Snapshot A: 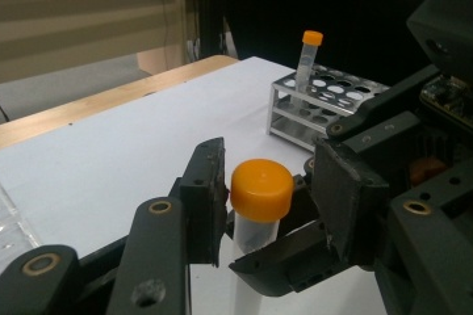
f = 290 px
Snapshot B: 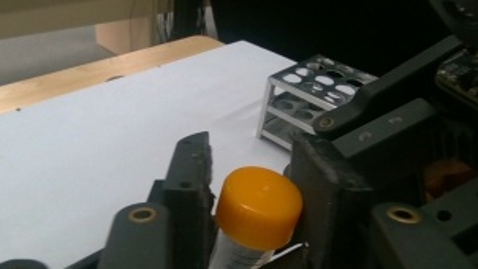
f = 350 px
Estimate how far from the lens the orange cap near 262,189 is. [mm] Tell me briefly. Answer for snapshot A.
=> Around 93 mm.
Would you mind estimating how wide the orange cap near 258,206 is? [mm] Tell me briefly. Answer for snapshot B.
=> Maybe 21 mm.
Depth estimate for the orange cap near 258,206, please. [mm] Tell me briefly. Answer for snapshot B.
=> 87 mm or so.
